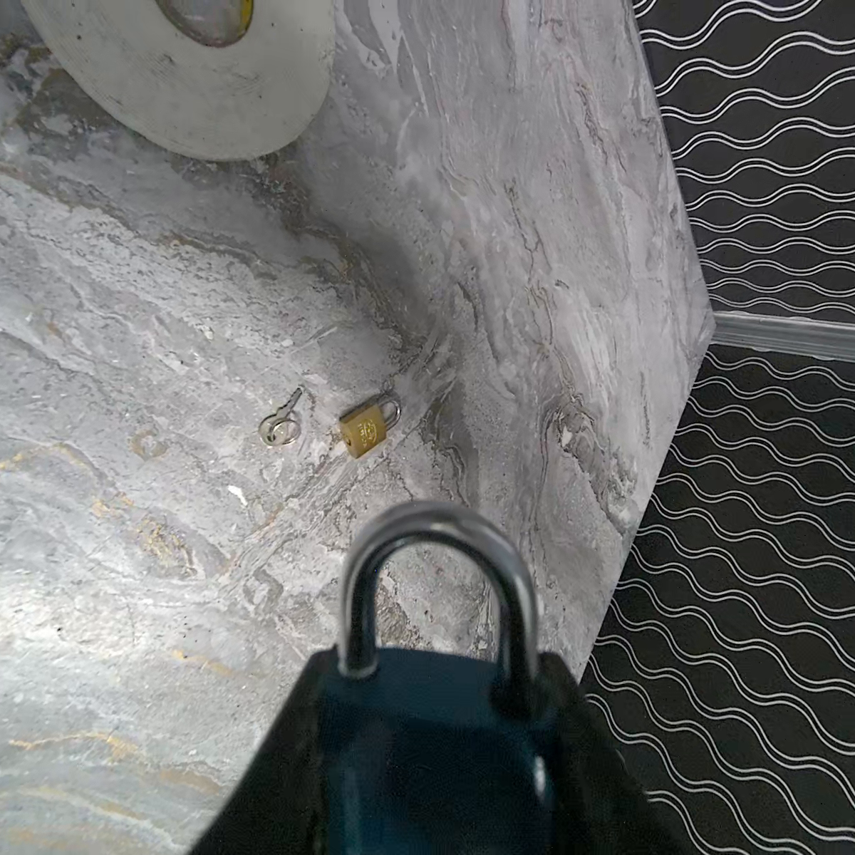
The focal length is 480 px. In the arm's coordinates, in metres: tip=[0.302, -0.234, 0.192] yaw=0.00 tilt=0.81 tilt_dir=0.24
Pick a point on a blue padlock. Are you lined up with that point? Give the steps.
Blue padlock: pixel (437, 747)
Spot straight below the gripper: (149, 434)
Error right in the picture ≈ -0.016 m (as if seen from straight overhead; perspective puts the point's pixel right of the landing spot)
Error up in the picture ≈ 0.010 m (as if seen from straight overhead; perspective puts the point's pixel below the landing spot)
Picture right, in the arm's axes = (cos(yaw), sin(yaw)) = (cos(0.00), sin(0.00)) = (1.000, 0.000)
Picture up, in the arm's axes = (-sin(yaw), cos(yaw)) = (0.000, 1.000)
Move = error right · picture right + error up · picture up = -0.016 · (1.000, 0.000) + 0.010 · (0.000, 1.000) = (-0.016, 0.010) m
New position = tip + move = (0.302, -0.234) + (-0.016, 0.010) = (0.286, -0.224) m
Length of the move = √((-0.016)² + 0.010²) = 0.019 m
Lined up (within 0.02 m)? 0.019 < 0.02, so yes
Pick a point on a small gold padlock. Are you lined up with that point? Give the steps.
Small gold padlock: pixel (365, 429)
Spot straight below the gripper: (149, 434)
Error right in the picture ≈ 0.110 m
Error up in the picture ≈ -0.023 m
Picture right, in the arm's axes = (cos(yaw), sin(yaw)) = (cos(0.00), sin(0.00)) = (1.000, 0.000)
Picture up, in the arm's axes = (-sin(yaw), cos(yaw)) = (0.000, 1.000)
Move = error right · picture right + error up · picture up = 0.110 · (1.000, 0.000) + (-0.023) · (0.000, 1.000) = (0.110, -0.023) m
New position = tip + move = (0.302, -0.234) + (0.110, -0.023) = (0.412, -0.257) m
Length of the move = √(0.110² + (-0.023)²) = 0.112 m
Lined up (within 0.02 m)? 0.112 ≥ 0.02, so no
